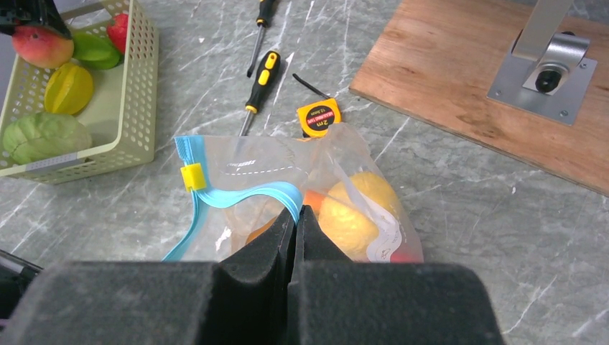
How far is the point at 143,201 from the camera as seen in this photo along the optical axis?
46.3 centimetres

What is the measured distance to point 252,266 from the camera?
2.99 inches

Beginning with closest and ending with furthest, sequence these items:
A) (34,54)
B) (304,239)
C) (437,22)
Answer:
(304,239) → (437,22) → (34,54)

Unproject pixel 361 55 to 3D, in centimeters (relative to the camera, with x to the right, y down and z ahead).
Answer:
(7.9, -17.6, 47.5)

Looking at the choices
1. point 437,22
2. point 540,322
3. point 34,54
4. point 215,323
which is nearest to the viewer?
point 215,323

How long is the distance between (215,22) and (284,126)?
262 mm

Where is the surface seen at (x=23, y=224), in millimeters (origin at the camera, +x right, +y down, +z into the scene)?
(-458, 85, 492)

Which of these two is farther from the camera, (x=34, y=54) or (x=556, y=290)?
(x=34, y=54)

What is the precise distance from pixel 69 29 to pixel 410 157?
23.49 inches

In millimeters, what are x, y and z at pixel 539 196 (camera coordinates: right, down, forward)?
(269, 30, 361)

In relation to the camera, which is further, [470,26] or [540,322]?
[470,26]

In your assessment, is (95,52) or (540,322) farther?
(95,52)

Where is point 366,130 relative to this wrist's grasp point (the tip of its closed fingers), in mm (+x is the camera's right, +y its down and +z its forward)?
(84, -75, 282)

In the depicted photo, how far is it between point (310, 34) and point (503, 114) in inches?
12.21

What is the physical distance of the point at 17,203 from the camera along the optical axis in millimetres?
509

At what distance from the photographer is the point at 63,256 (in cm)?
45.8

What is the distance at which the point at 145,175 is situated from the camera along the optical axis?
47.7 cm

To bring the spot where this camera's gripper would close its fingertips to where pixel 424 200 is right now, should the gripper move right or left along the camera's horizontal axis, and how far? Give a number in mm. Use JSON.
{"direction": "right", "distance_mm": 147}

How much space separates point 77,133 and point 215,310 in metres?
0.54

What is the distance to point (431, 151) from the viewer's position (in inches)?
15.91

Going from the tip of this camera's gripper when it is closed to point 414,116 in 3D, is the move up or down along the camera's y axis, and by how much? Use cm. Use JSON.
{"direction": "up", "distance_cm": 9.2}

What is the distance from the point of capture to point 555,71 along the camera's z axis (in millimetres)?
345

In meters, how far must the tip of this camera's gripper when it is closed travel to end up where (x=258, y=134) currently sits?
0.33

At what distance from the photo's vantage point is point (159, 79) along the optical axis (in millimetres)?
539

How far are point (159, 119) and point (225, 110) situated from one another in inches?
4.65

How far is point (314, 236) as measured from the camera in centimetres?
10.0

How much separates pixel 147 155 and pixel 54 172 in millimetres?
132
